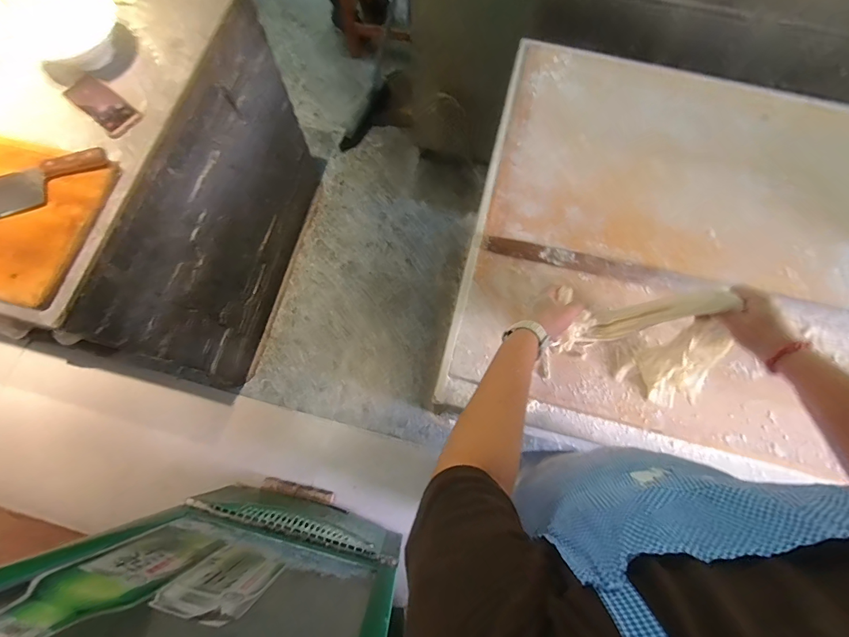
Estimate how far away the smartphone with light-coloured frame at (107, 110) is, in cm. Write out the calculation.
Edge pixels: (76, 80), (131, 128)
Actual size ≈ 15.2 cm
Size in the image = √((131 − 76)² + (128 − 80)²) = 73 px
Focal length ≈ 390 px
Depth = focal length × actual size ÷ size in the image = 390 × 15.2 ÷ 73 = 81.2 cm
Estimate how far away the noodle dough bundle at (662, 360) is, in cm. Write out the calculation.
Edge pixels: (550, 345), (742, 306)
Actual size ≈ 31.2 cm
Size in the image = √((742 − 550)² + (345 − 306)²) = 196 px
Depth = focal length × actual size ÷ size in the image = 390 × 31.2 ÷ 196 = 62.1 cm
